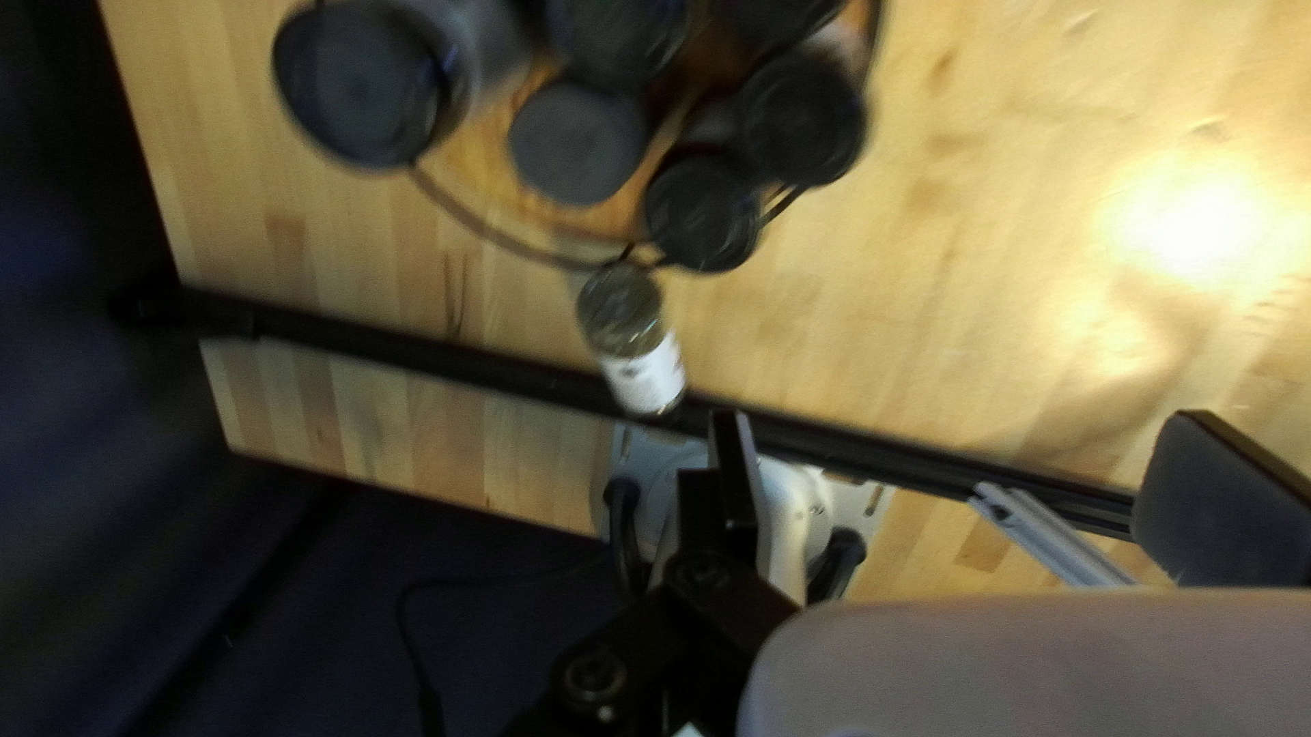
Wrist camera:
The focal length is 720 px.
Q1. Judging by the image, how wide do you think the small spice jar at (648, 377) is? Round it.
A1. 0.04 metres

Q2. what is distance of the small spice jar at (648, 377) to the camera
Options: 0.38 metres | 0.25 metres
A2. 0.38 metres

